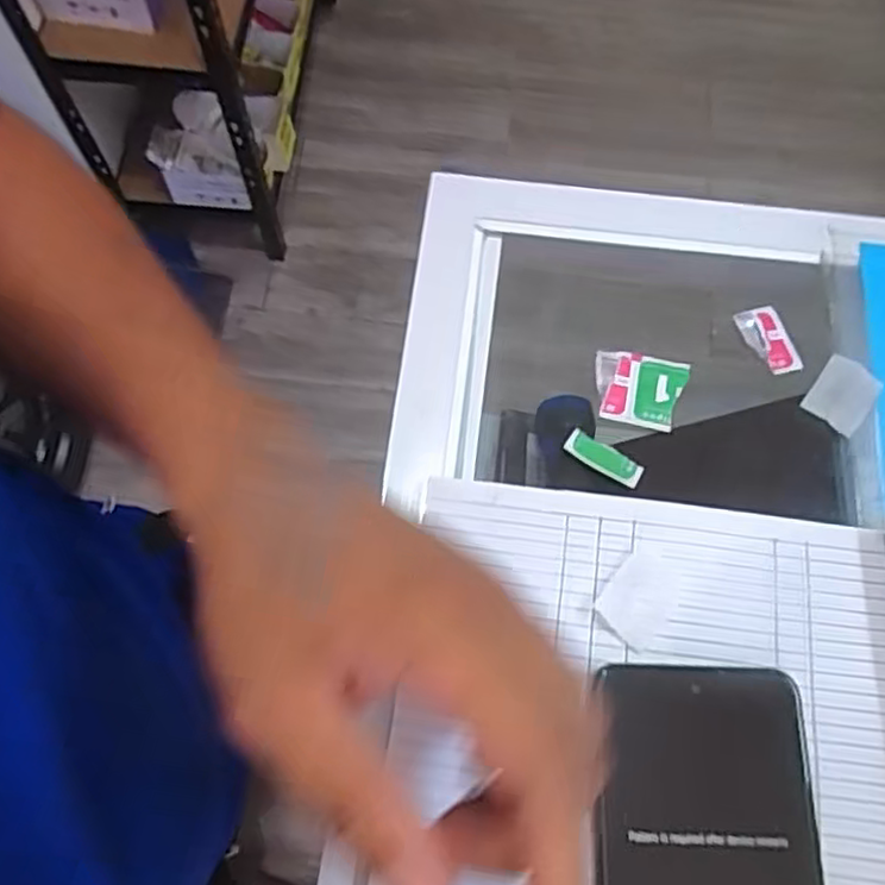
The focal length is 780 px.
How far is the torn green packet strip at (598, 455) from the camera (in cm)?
33.4
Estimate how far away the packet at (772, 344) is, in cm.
36.3
